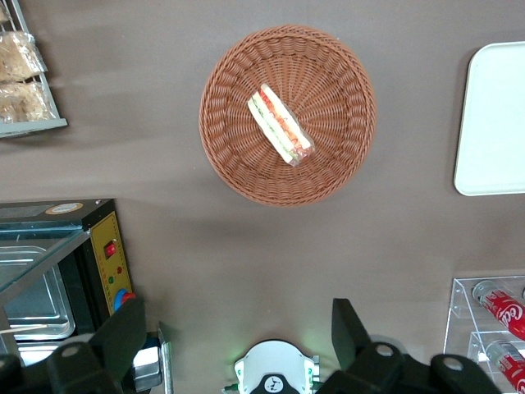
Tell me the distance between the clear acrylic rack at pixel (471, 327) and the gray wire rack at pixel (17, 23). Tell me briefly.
106.8 centimetres or so.

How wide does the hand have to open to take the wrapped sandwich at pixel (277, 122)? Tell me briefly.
5.2 centimetres or so.

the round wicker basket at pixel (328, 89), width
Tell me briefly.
It measures about 28.9 centimetres.

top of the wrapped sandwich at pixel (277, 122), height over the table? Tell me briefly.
It reaches 13.3 centimetres.

